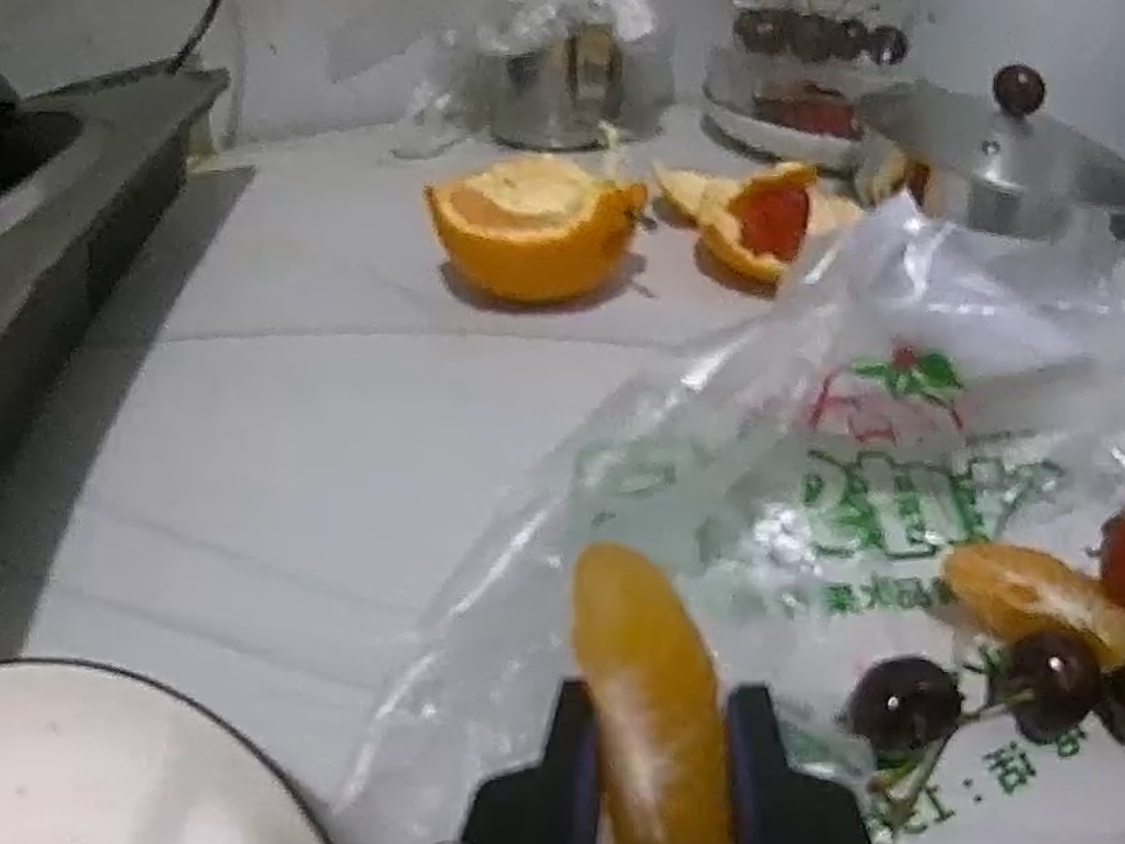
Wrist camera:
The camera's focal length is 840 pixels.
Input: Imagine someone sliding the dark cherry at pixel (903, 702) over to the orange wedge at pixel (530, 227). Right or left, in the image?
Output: left
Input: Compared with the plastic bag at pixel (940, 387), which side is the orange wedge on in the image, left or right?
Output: left
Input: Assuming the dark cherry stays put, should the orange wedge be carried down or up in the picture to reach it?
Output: down
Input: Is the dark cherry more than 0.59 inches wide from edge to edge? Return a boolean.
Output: True
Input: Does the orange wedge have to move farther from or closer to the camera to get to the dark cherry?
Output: closer
